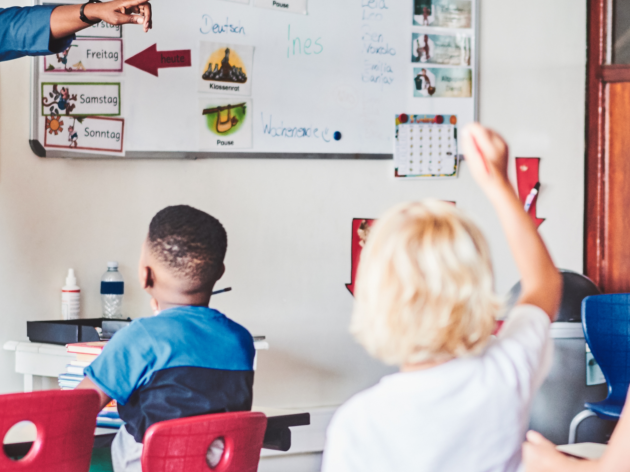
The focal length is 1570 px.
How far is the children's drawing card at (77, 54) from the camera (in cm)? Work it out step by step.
Edge pixels: (42, 58), (122, 57)
Real size ~ 24.5 cm
Apparent size = sqrt((122 - 42)**2 + (58 - 57)**2) = 80 px
Depth = focal length * real size / apparent size = 1570 * 24.5 / 80 = 480.8 cm
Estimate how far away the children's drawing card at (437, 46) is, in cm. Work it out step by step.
Edge pixels: (411, 47), (471, 51)
Real size ~ 21.7 cm
Apparent size = sqrt((471 - 411)**2 + (51 - 47)**2) = 60 px
Depth = focal length * real size / apparent size = 1570 * 21.7 / 60 = 567.8 cm
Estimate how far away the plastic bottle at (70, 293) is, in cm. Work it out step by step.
Edge pixels: (71, 268), (70, 319)
Real size ~ 15.5 cm
Apparent size = sqrt((71 - 70)**2 + (319 - 268)**2) = 51 px
Depth = focal length * real size / apparent size = 1570 * 15.5 / 51 = 477.2 cm
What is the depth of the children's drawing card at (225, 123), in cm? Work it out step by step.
Edge pixels: (199, 122), (252, 122)
Real size ~ 17.3 cm
Apparent size = 252 - 199 = 53 px
Depth = focal length * real size / apparent size = 1570 * 17.3 / 53 = 512.5 cm
